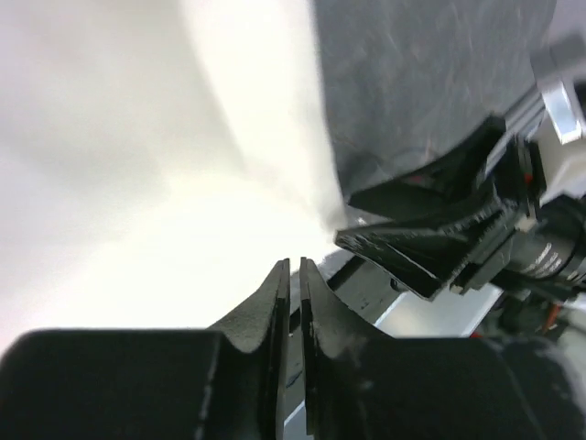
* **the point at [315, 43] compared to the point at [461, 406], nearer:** point at [461, 406]
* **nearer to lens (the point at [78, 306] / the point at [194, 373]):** point at [194, 373]
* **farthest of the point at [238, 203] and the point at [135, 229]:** point at [238, 203]
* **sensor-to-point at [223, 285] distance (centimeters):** 25
